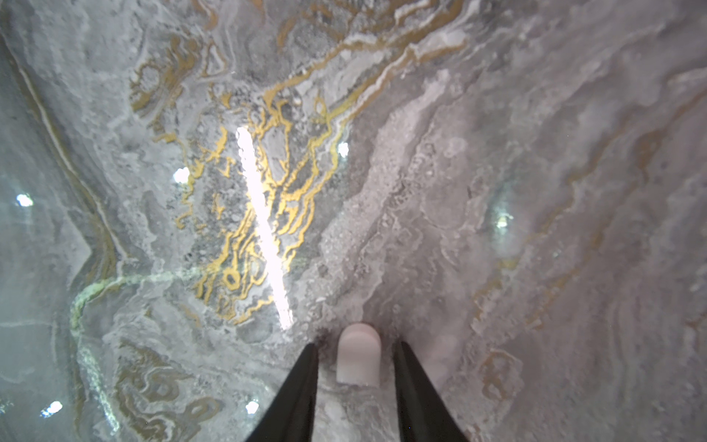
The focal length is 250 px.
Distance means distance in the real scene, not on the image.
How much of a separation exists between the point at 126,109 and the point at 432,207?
10.7 cm

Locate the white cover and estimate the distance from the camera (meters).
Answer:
[358,356], 0.091 meters

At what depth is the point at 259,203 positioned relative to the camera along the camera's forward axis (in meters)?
0.087

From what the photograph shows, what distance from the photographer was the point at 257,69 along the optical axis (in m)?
0.077

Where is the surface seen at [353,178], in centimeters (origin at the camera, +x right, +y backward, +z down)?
(0.0, -8.2, -1.2)

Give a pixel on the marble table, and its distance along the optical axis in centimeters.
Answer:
(536, 190), 7.9 centimeters

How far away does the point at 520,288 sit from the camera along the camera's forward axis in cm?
8.6

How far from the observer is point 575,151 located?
0.076 metres

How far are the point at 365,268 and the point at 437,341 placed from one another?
0.125 feet

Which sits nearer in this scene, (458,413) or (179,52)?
(179,52)

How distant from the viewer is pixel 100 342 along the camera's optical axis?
105 mm

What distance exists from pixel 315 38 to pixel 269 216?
54 mm

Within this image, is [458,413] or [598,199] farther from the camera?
[458,413]

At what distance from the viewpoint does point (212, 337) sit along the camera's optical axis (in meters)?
0.101

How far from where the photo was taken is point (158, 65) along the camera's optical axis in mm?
79

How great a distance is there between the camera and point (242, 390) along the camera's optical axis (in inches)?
4.14

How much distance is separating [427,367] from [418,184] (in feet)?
0.218

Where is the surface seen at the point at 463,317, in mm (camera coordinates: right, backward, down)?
(40, -90, 34)
